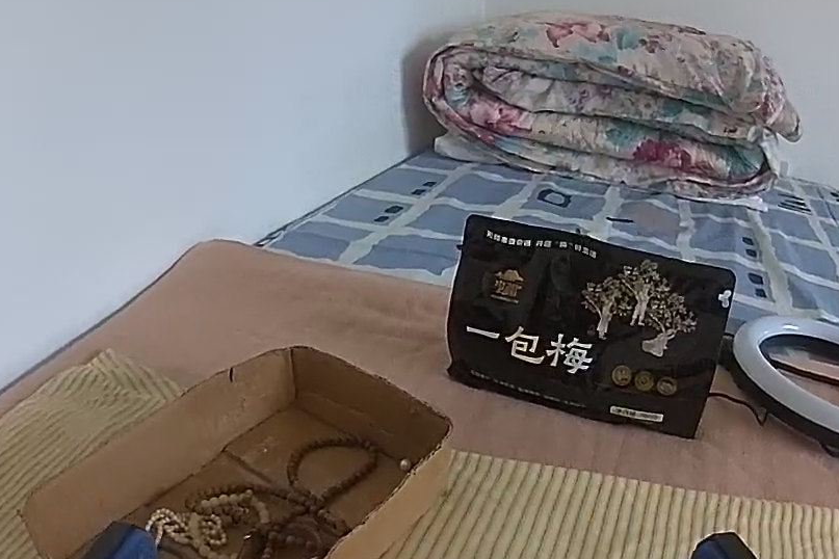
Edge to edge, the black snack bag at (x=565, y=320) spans 14.8 cm.
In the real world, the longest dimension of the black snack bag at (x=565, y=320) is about 23.3 cm.
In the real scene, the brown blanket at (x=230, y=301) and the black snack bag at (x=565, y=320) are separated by 37.6 cm, point to point.
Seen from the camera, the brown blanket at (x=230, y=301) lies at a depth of 70.0 cm.
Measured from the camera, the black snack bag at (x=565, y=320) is 53.1 cm away.
